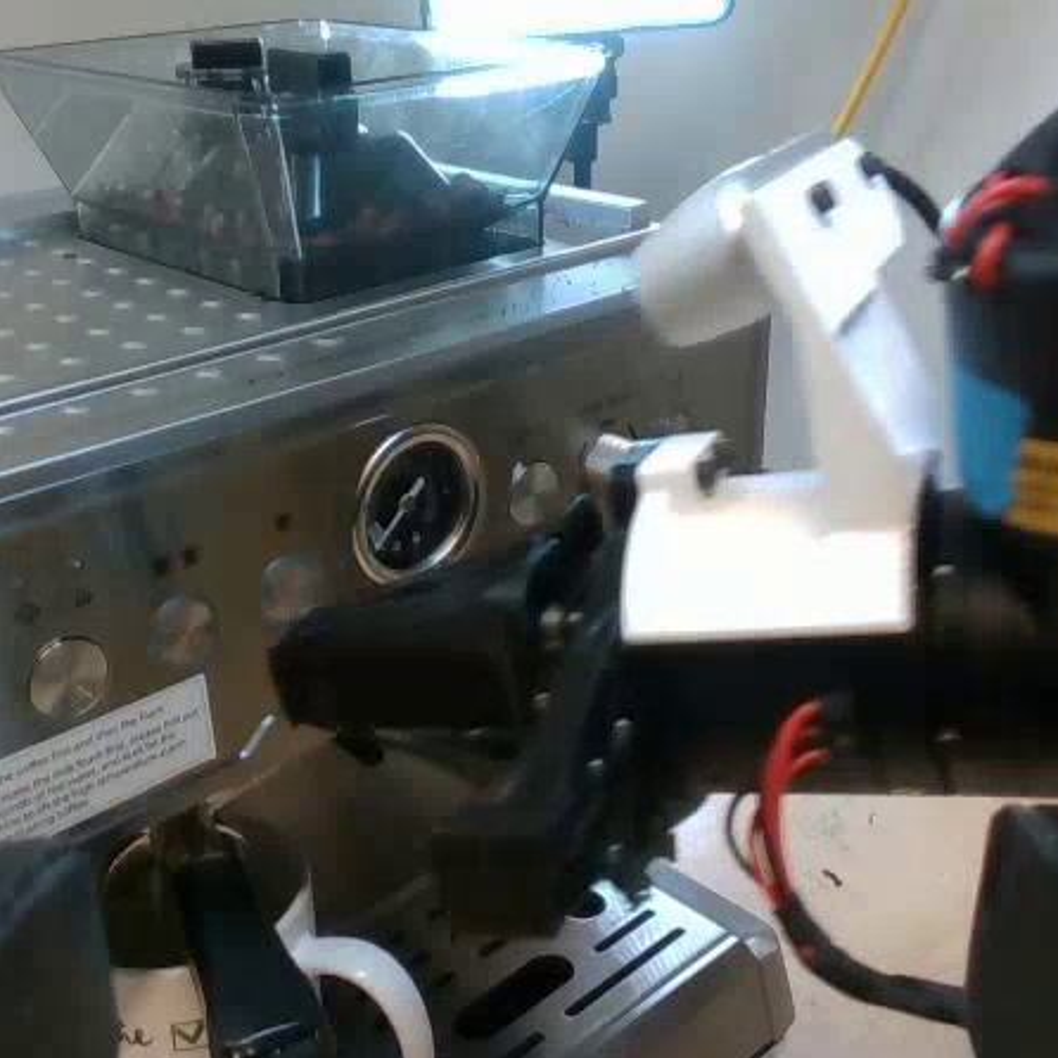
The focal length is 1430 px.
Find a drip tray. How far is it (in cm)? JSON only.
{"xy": [679, 945], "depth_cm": 56.1}
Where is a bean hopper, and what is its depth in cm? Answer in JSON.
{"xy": [300, 143], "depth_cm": 39.5}
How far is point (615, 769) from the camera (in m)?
0.256
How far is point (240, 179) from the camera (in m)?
0.411
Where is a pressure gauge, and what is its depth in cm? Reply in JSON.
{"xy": [416, 501], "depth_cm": 38.4}
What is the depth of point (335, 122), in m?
0.400
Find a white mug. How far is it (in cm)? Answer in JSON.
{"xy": [162, 1047], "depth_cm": 42.8}
